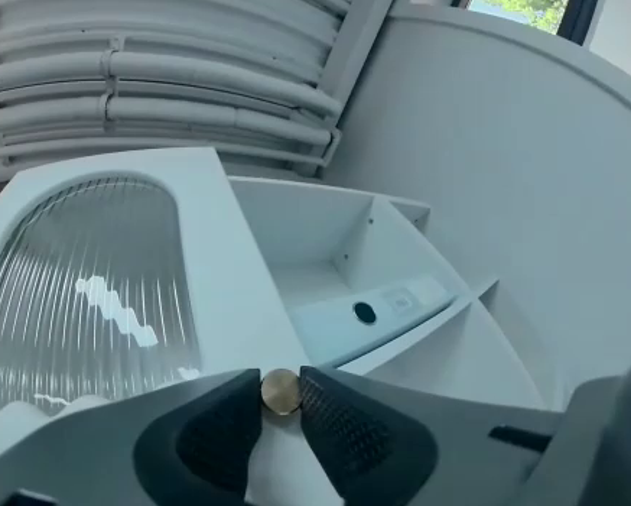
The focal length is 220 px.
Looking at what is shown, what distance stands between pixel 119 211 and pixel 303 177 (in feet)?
4.534

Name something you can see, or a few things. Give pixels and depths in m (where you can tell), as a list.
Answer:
- ribbed glass pane (78, 307)
- small brass knob (277, 393): 0.105 m

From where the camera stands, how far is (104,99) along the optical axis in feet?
1.651

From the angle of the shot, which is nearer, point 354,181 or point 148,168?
point 148,168

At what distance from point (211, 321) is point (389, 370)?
0.520 meters

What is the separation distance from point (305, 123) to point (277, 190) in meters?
0.989

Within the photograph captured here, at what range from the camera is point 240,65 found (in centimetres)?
102.0

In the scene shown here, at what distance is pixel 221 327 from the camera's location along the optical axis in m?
0.121

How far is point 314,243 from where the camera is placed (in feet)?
1.952

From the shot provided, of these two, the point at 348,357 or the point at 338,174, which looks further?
the point at 338,174

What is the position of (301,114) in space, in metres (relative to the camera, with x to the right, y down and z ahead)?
(-0.069, -0.855, 1.229)

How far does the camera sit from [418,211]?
29.39 inches

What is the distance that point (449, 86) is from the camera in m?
0.788

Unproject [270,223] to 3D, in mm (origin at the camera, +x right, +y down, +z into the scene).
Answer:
(-99, -67, 476)

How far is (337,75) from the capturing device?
1159 mm

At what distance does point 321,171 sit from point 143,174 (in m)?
1.450

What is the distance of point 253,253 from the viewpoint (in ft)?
0.495

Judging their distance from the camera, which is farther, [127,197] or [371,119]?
[371,119]
